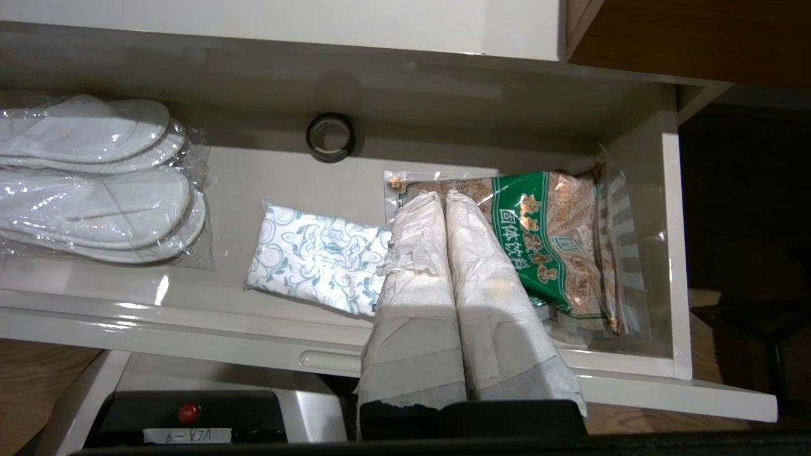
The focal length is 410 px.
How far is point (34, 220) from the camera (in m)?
0.493
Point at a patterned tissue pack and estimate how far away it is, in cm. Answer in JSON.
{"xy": [317, 253], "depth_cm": 47.1}
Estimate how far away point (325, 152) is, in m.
0.525
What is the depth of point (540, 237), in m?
0.470
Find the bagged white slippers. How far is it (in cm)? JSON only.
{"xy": [95, 189], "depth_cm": 49.5}
